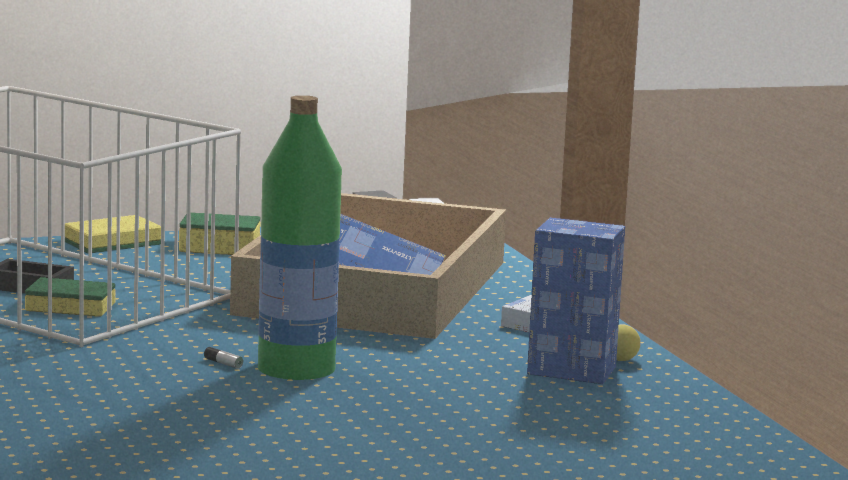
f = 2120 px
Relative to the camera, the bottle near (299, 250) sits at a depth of eight feet.
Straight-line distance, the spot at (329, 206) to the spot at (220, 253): two feet.
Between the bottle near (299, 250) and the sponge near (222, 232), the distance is two feet.
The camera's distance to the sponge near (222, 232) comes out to nine feet.
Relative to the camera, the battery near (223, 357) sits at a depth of eight feet.
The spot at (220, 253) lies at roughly nine feet from the camera.
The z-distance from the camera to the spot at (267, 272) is eight feet.
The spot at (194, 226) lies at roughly nine feet from the camera.
